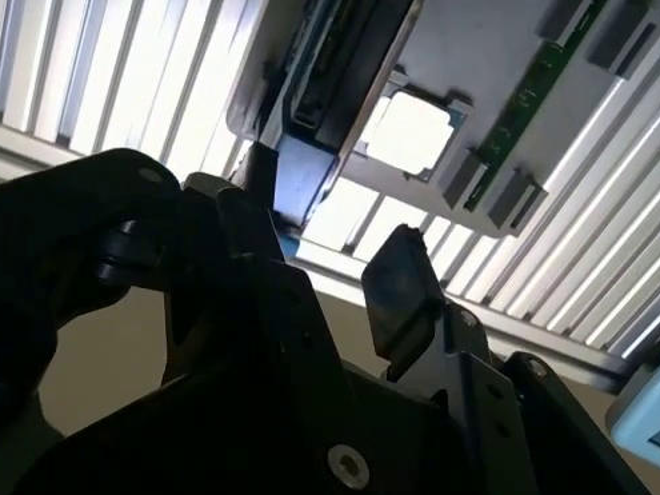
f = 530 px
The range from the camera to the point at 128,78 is 30.6 cm.
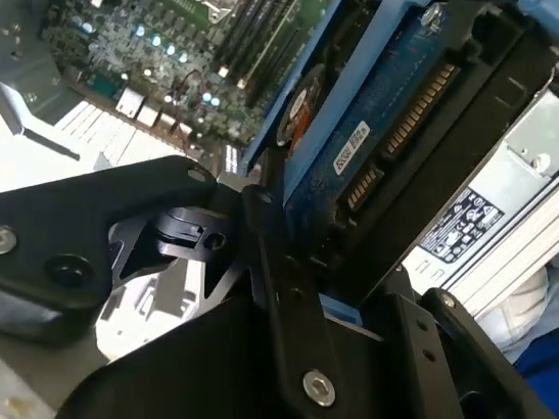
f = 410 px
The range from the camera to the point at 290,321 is 7.7 cm.
